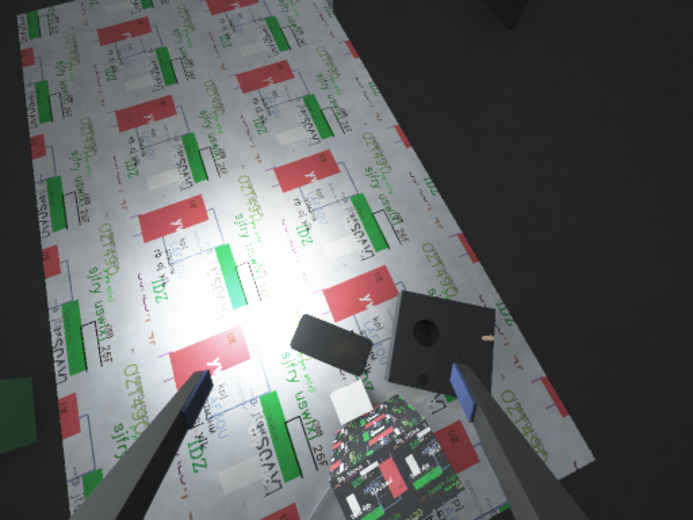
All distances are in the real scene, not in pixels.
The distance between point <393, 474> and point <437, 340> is 8.8 in.
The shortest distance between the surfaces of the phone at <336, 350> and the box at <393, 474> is 2.3 in.
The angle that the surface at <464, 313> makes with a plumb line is 90°.
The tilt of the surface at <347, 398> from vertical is 89°.
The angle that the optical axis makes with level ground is 73°.
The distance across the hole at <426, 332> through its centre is 1.8 in.
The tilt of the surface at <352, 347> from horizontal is 0°.
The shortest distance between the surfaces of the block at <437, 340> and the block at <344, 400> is 1.5 in.
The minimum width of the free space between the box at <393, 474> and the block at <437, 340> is 0.8 in.
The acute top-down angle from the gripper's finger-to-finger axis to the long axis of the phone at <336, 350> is 23°.
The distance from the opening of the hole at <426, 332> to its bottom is 1.7 in.
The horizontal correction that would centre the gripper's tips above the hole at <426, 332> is 5.8 in.
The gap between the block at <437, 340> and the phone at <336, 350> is 1.3 in.
